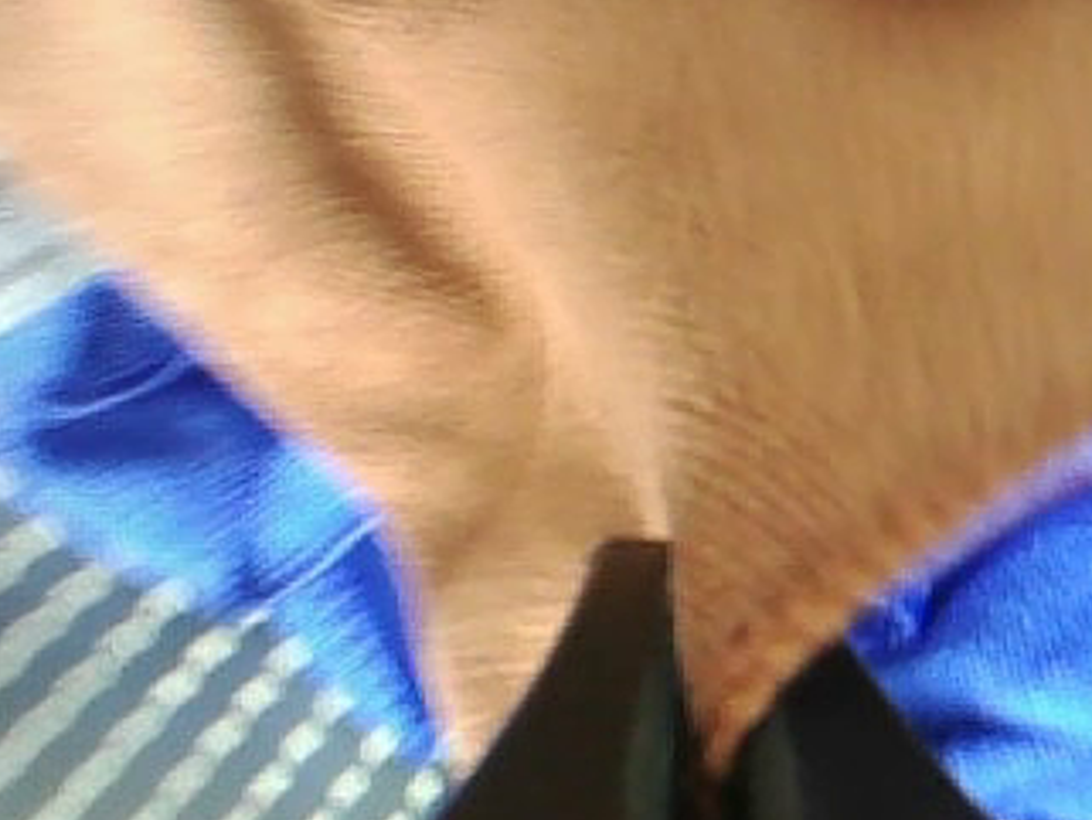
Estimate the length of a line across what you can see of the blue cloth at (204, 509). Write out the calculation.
True size ≈ 8.9 cm
Edge pixels: (2, 335), (423, 697)
Apparent size = √((423 − 2)² + (697 − 335)²) = 555 px
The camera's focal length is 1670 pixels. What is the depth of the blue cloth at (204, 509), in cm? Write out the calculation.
Distance = focal length × true size ÷ apparent size = 1670 × 8.9 ÷ 555 = 26.8 cm
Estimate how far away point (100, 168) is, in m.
0.215
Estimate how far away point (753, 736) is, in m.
0.090
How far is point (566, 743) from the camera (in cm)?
8.8
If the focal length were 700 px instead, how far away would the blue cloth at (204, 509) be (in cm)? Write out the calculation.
Distance = focal length × true size ÷ apparent size = 700 × 8.9 ÷ 555 = 11.2 cm
